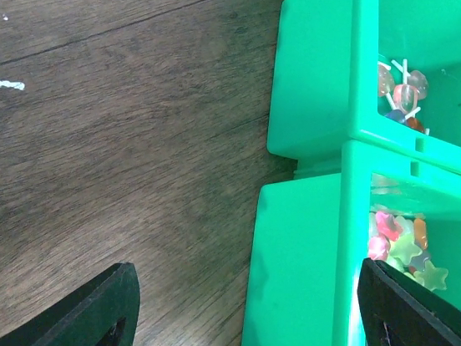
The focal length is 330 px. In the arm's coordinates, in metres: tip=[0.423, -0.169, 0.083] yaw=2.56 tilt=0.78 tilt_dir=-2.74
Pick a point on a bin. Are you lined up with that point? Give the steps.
Bin: at (438, 13)
Spot straight below the gripper: (177, 259)
Gap right in the image ≈ 0.146 m
Gap up in the image ≈ 0.146 m
Image right, in the arm's axes = (cos(yaw), sin(yaw)) = (cos(2.56), sin(2.56)) = (-0.836, 0.549)
Image up, in the arm's axes = (-sin(yaw), cos(yaw)) = (-0.549, -0.836)
Move = gap right × image right + gap up × image up = 0.146 × (-0.836, 0.549) + 0.146 × (-0.549, -0.836) = (-0.202, -0.042) m
Goal = tip + move = (0.423, -0.169) + (-0.202, -0.042) = (0.221, -0.211) m
Distance to move = √((-0.202)² + (-0.042)²) = 0.206 m
Lined up (within 0.02 m)? 0.206 ≥ 0.02, so no
